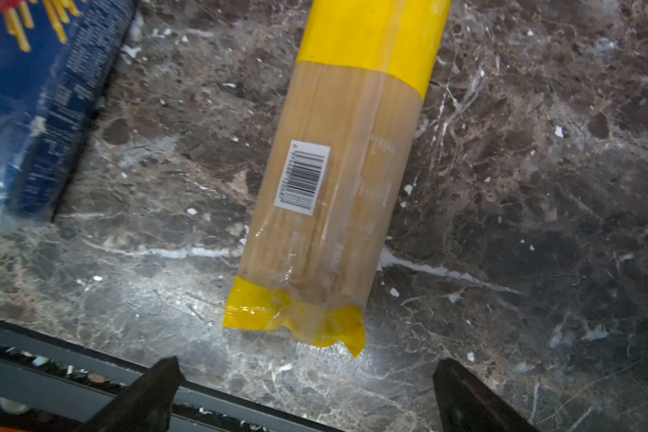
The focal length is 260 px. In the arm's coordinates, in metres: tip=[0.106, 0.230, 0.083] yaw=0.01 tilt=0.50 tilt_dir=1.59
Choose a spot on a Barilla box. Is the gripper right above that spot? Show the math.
Barilla box: pixel (31, 43)
Spot straight below the gripper: (304, 320)
Error right in the picture ~ -0.141 m
Error up in the picture ~ 0.138 m
Picture right, in the arm's axes = (cos(yaw), sin(yaw)) = (cos(0.01), sin(0.01)) = (1.000, 0.010)
Picture up, in the arm's axes = (-sin(yaw), cos(yaw)) = (-0.010, 1.000)
Move = error right * picture right + error up * picture up = -0.141 * (1.000, 0.010) + 0.138 * (-0.010, 1.000) = (-0.142, 0.137) m
New position = tip + move = (0.106, 0.230) + (-0.142, 0.137) = (-0.036, 0.367) m
Length of the move = sqrt((-0.142)**2 + 0.137**2) = 0.197 m
Lined up (within 0.02 m)? 0.197 >= 0.02, so no
